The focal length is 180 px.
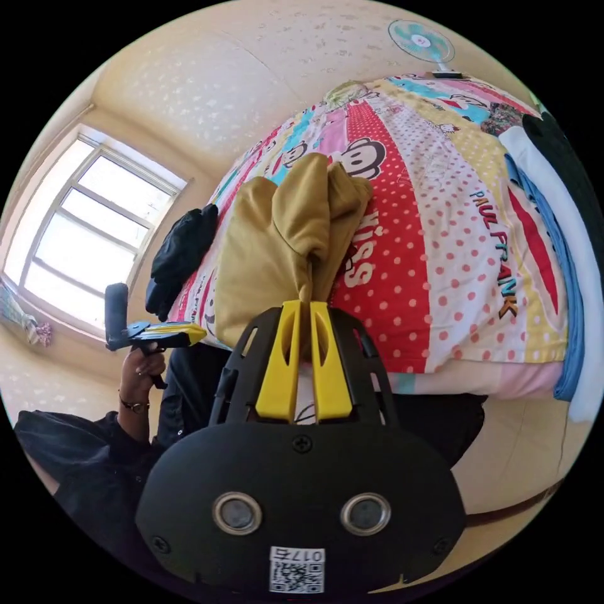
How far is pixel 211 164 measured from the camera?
138.4 cm

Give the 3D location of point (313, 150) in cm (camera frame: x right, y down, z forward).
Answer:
(3.8, -51.3, 43.7)

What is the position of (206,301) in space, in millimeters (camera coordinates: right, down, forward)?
(-266, -20, 446)

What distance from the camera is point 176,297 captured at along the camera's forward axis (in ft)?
2.300

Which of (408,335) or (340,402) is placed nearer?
(340,402)

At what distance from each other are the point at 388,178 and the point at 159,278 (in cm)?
84.5

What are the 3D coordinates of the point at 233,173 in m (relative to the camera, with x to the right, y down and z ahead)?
(-0.537, -1.057, 1.086)

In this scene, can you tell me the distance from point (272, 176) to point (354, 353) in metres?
0.689

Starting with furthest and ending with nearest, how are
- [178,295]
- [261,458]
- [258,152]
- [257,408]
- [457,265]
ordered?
[258,152] > [178,295] > [457,265] > [257,408] > [261,458]

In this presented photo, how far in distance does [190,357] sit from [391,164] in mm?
736

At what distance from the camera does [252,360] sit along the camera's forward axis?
0.077 m

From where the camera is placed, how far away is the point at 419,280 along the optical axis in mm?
148

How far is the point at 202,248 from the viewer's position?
0.630m

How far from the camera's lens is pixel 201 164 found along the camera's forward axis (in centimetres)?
136.8

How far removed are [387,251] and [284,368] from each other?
17.2 cm

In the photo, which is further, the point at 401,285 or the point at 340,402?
the point at 401,285

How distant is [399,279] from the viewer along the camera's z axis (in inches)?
6.36

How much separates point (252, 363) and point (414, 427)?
17.4 cm

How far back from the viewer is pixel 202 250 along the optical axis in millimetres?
630

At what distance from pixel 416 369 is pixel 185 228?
82.7cm

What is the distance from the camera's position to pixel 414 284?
0.150m

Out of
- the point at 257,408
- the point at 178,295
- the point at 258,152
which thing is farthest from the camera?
the point at 258,152
